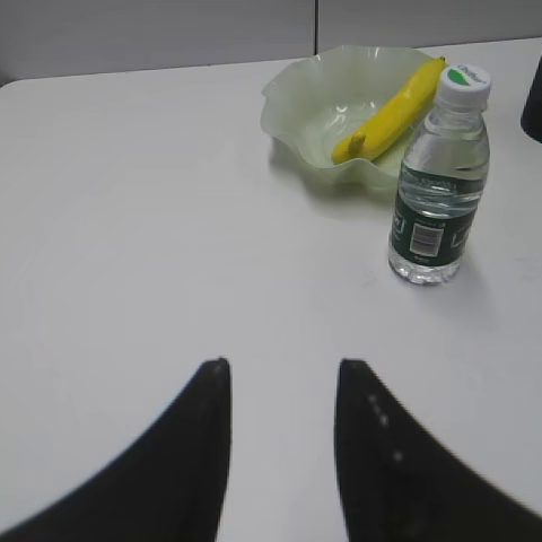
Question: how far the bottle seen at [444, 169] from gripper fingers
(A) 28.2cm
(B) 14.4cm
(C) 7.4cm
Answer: (A) 28.2cm

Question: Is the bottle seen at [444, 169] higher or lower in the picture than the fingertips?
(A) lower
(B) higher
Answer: (B) higher

